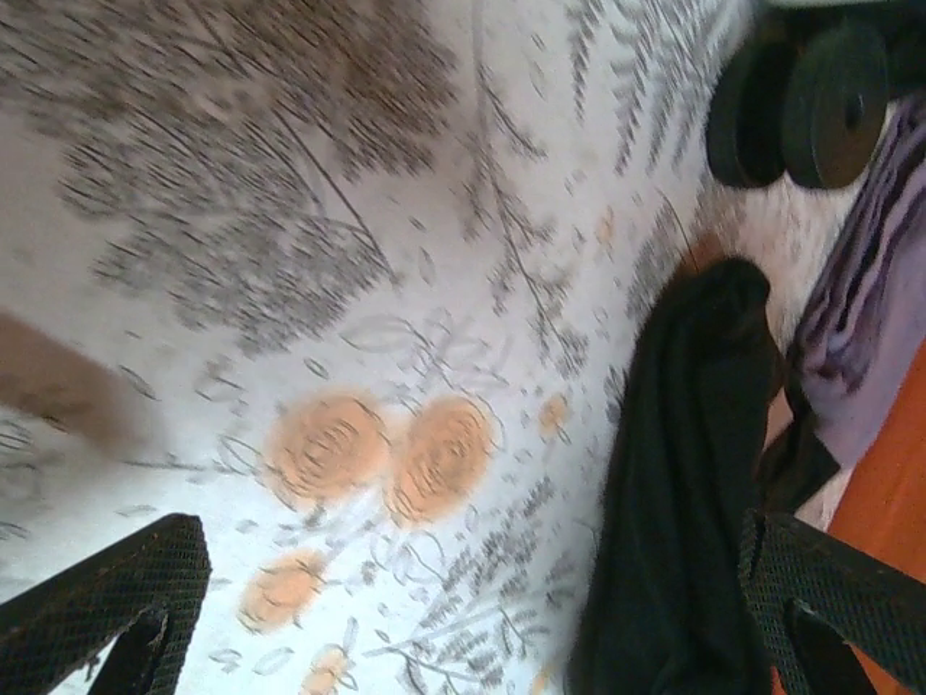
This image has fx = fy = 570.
If something struck the dark garment at 667,626 on its left as seen in the photo, would the dark garment at 667,626 move toward the middle or the edge of the frame? the edge
If the camera pans steadily, which direction, right or left, makes the dark garment at 667,626 drop out of view soonest? left
